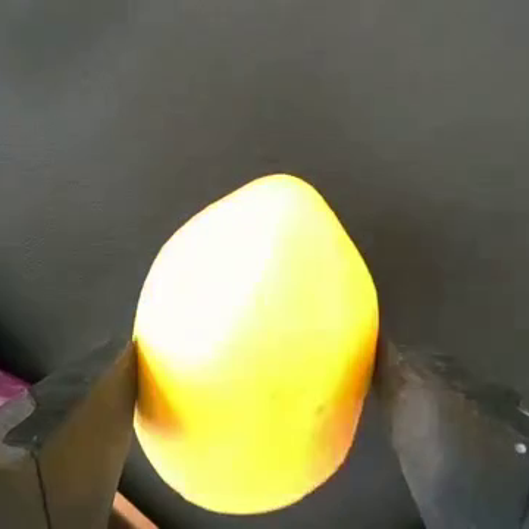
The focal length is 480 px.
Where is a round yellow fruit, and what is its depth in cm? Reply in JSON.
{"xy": [256, 328], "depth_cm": 9.0}
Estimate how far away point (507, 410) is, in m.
0.067
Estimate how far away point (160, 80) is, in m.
0.135
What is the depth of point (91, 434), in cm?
7.8
